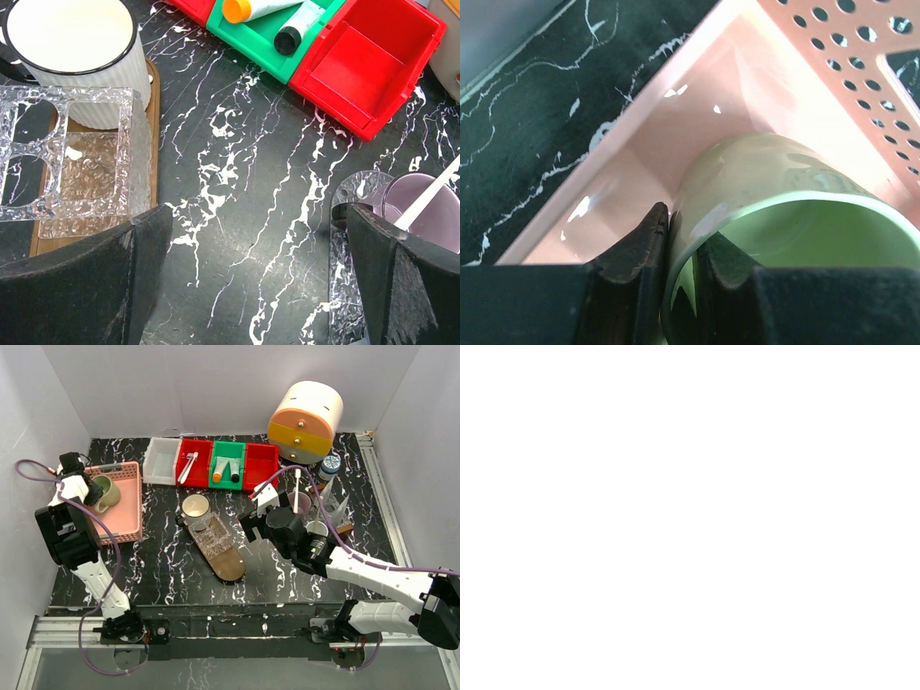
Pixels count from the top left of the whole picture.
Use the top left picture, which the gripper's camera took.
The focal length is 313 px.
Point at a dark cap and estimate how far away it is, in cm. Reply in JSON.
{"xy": [285, 42], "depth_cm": 34.7}
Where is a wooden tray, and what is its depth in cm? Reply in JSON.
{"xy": [153, 101], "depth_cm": 32.9}
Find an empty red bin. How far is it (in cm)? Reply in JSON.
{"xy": [362, 68], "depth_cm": 43.5}
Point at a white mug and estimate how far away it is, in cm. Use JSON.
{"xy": [77, 51], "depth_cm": 22.6}
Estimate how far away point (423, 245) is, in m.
0.093
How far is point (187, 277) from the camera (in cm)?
30.6
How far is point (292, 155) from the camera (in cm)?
37.3
